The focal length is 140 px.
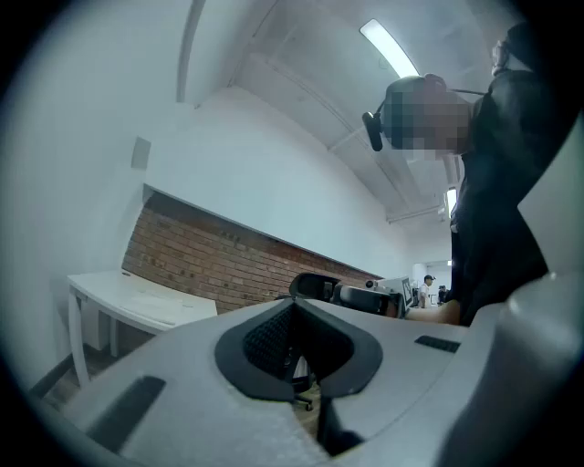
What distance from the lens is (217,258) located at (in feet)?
3.475

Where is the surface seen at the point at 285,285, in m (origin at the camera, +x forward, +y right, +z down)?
(1.344, -0.061, 0.569)

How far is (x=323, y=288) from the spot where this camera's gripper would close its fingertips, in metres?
0.697

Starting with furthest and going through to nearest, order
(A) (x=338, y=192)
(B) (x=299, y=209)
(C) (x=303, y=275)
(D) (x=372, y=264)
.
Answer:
(D) (x=372, y=264)
(A) (x=338, y=192)
(B) (x=299, y=209)
(C) (x=303, y=275)

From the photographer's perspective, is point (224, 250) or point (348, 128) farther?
point (348, 128)

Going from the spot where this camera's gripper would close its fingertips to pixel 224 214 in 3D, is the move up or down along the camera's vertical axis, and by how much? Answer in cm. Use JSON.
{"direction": "up", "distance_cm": 17.6}

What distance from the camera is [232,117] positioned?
115.6 cm

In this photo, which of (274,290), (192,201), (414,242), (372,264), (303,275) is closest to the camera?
(303,275)

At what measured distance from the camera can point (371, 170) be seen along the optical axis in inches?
82.18

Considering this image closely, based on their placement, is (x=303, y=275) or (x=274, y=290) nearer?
(x=303, y=275)

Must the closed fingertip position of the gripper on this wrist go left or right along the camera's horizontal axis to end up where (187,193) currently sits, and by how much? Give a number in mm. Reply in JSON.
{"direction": "left", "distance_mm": 790}

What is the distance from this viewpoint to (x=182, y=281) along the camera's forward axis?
2.867 feet

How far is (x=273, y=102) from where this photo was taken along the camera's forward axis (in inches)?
56.41

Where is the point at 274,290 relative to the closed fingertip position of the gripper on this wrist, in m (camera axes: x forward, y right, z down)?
(1.161, -0.173, 0.534)

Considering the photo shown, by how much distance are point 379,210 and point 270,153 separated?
8.088ft

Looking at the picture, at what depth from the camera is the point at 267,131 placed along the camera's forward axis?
4.518ft

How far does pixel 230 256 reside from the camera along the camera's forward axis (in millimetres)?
1121

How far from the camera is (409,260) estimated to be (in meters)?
3.437

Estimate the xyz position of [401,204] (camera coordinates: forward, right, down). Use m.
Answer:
(2.601, 2.507, -0.580)

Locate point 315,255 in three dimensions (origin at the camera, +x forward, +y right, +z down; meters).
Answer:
(1.623, 0.290, 0.308)

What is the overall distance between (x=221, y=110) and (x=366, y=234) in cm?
261.4

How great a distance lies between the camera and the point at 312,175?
1634 millimetres

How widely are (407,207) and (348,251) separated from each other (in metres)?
2.261

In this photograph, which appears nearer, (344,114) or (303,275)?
(303,275)

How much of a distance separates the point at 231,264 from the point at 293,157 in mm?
1346

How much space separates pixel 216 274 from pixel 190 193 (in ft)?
2.206

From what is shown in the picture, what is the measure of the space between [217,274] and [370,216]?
2.520m
